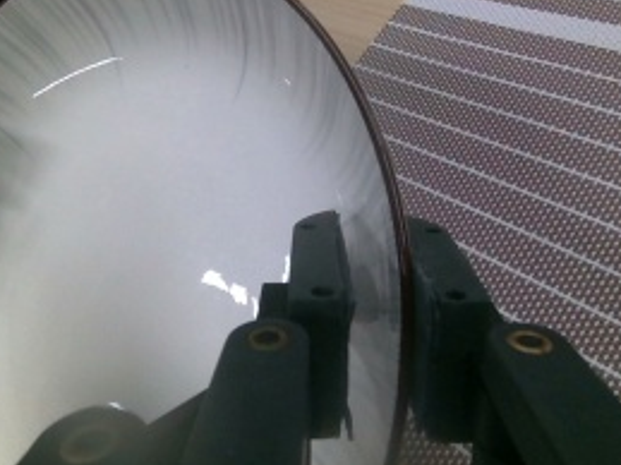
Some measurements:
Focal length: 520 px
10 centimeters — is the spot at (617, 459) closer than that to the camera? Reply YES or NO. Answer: YES.
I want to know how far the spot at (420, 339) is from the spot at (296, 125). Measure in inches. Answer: 2.4 inches.
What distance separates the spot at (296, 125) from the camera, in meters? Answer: 0.120 meters.
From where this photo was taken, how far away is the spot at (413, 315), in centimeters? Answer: 8.5 centimeters.
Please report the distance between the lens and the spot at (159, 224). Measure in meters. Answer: 0.159 meters.
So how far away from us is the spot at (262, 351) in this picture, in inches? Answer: 2.6 inches.
